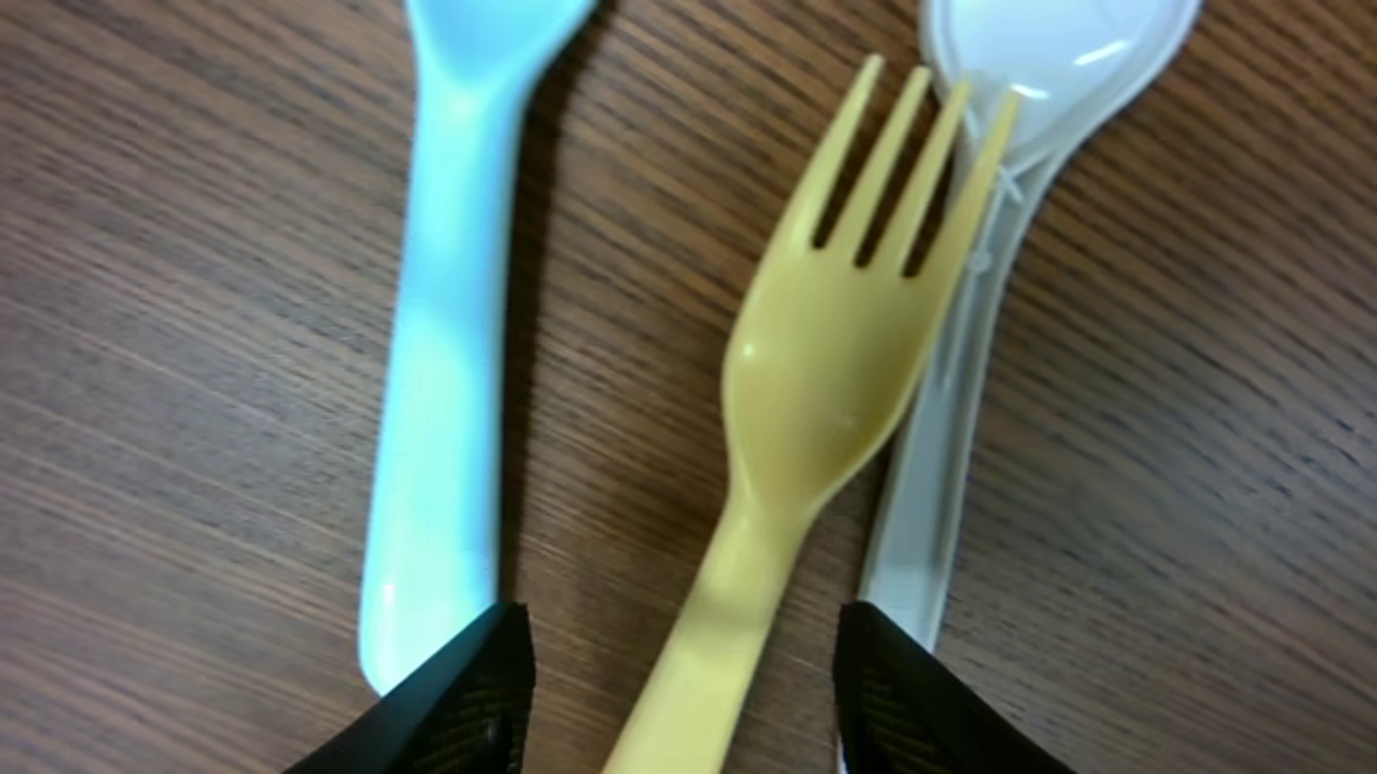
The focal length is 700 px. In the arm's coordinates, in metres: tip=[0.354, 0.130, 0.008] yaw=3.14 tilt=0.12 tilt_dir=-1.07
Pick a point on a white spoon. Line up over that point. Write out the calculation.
White spoon: at (1079, 52)
Where the gripper would land: (689, 583)
Gap right in the image ≈ 0.046 m
Gap up in the image ≈ 0.074 m
Image right, in the arm's axes = (cos(yaw), sin(yaw)) = (cos(3.14), sin(3.14)) = (-1.000, 0.002)
Image up, in the arm's axes = (-sin(yaw), cos(yaw)) = (-0.002, -1.000)
Move = gap right · image right + gap up · image up = 0.046 · (-1.000, 0.002) + 0.074 · (-0.002, -1.000) = (-0.046, -0.074) m
New position = tip + move = (0.354, 0.130) + (-0.046, -0.074) = (0.308, 0.056) m
Distance to move = √((-0.046)² + (-0.074)²) = 0.087 m
Already lined up (within 0.02 m)? 0.087 ≥ 0.02, so no
